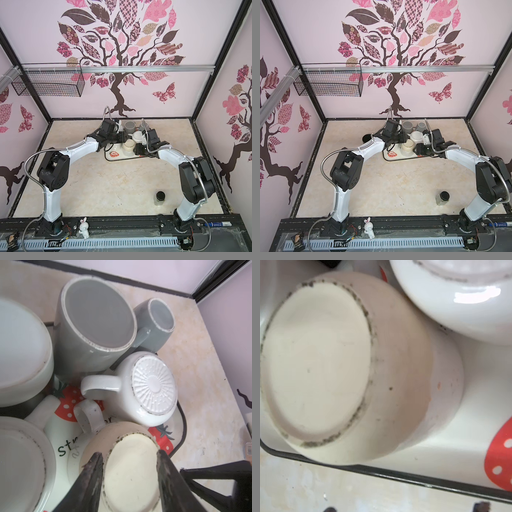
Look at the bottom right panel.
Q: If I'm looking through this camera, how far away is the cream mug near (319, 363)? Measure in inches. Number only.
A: 4.2
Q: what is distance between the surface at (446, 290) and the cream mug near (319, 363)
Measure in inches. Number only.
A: 2.3
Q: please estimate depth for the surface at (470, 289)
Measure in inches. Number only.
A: 3.2
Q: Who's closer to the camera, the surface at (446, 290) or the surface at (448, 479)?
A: surface at (446, 290)
